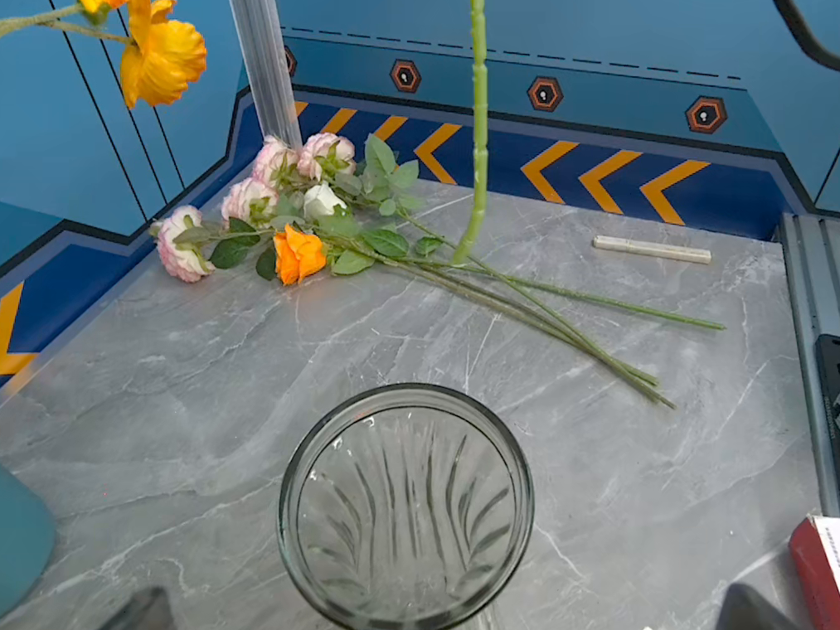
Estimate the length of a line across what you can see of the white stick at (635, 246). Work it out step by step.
True span ≈ 13.4 cm
Edges: (593, 241), (710, 257)
Span in pixels = √((710 − 593)² + (257 − 241)²) = 118 px
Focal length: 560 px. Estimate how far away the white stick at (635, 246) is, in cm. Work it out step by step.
Distance from the camera = focal length × true span / span in pixels = 560 × 13.4 / 118 = 63.6 cm
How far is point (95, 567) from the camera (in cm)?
41.2
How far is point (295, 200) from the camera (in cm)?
69.3
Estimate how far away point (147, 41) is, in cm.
33.5
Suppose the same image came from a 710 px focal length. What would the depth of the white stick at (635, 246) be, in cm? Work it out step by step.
Distance from the camera = focal length × true span / span in pixels = 710 × 13.4 / 118 = 80.6 cm
